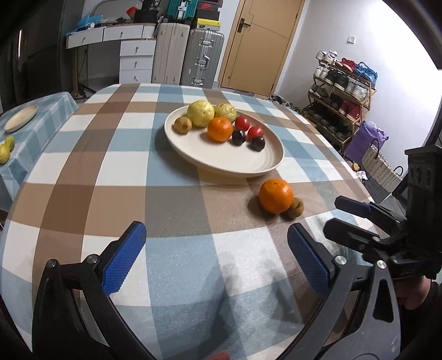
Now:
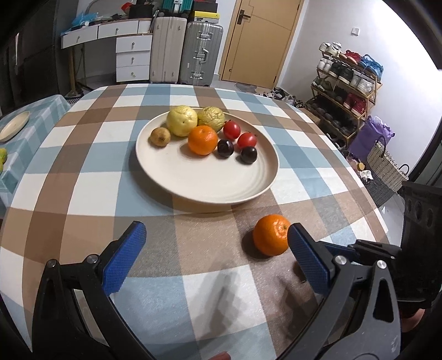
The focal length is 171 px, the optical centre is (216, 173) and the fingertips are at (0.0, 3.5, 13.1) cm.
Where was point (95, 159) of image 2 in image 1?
[121, 141]
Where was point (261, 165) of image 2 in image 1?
[268, 151]
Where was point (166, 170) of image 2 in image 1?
[191, 150]
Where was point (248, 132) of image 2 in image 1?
[256, 125]
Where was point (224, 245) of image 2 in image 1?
[241, 210]
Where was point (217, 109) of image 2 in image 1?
[230, 105]
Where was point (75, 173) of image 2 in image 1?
[101, 152]
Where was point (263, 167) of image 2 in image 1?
[270, 153]
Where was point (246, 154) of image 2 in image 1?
[256, 142]
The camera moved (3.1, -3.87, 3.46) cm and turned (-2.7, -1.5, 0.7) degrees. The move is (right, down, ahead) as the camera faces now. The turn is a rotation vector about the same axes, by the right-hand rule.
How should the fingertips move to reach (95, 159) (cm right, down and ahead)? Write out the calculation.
Match in image 1: (121, 141)
Lens distortion: too large to triangulate
Depth by eye: about 19.8 cm
Right of the camera: about -17.2 cm
Down from the camera: about -1.9 cm
From the fingertips = (right, down, depth) - fingertips = (-17.2, -1.9, 19.8) - (0.0, 3.5, 13.1) = (-17.2, -5.4, 6.7) cm
Between the fingers? no
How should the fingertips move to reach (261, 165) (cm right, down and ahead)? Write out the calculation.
Match in image 1: (268, 151)
Lens distortion: small
Without the rotation = (268, 151) rotated by (2.7, 1.5, -0.7) degrees = (273, 142)
Disparity in y = 142 - 165 = -23 px
Pixels from centre = 142 - 173 = -31 px
Depth = (focal length * move down - pixels from centre * move ahead) / disparity = (171 * (-3.87) - (-31) * 3.46) / (-23) = (-661.77 - (-107.26)) / (-23) = -554.51 / (-23) = 24.1 cm
Right of the camera: about 6.5 cm
Down from the camera: about -1.2 cm
From the fingertips = (right, down, depth) - fingertips = (6.5, -1.2, 24.1) - (0.0, 3.5, 13.1) = (6.5, -4.7, 11.0) cm
Between the fingers? no
